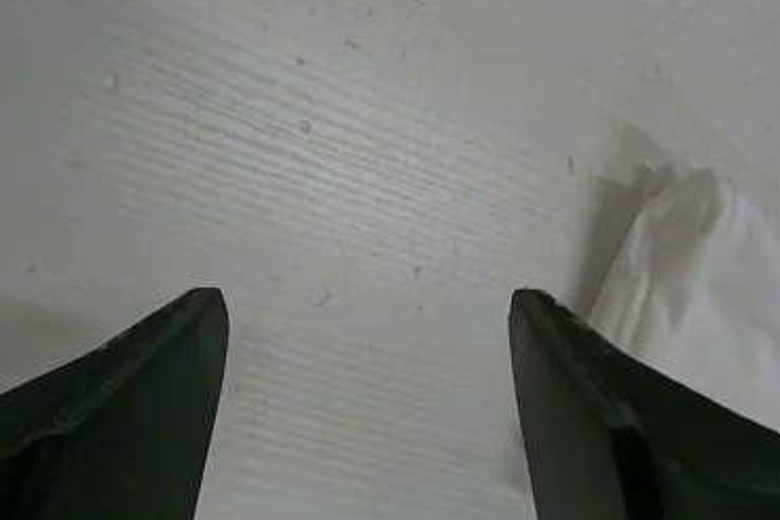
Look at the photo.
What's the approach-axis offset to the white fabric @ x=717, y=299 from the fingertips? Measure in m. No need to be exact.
Approx. 0.07 m.
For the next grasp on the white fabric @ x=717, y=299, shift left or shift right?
Right.
